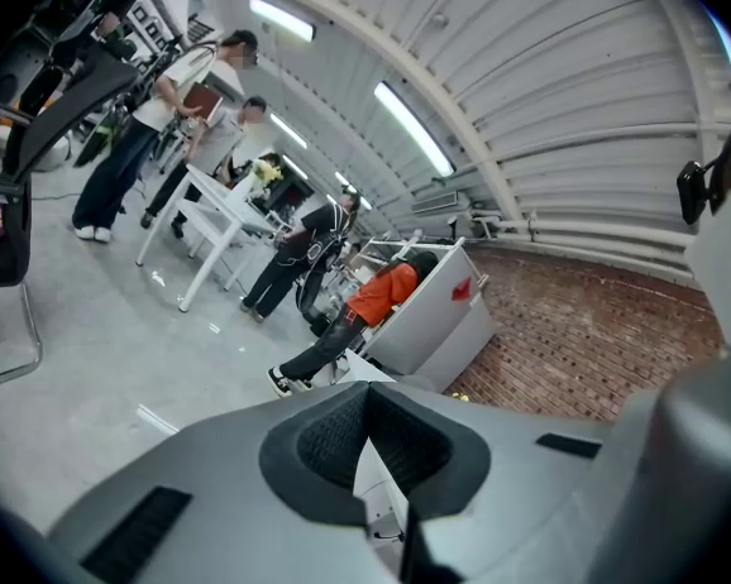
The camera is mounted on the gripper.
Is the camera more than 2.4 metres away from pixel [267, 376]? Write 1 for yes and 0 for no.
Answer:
0
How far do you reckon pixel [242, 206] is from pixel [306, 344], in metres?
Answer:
1.60 metres
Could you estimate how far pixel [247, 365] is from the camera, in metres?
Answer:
1.19 metres
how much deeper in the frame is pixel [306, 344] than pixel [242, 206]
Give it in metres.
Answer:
0.91 metres
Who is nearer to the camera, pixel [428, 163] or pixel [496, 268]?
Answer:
Pixel [496, 268]
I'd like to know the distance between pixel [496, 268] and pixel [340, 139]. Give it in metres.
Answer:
3.80 metres
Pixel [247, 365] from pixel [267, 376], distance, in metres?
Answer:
0.17 metres
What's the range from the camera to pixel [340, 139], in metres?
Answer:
3.33 metres
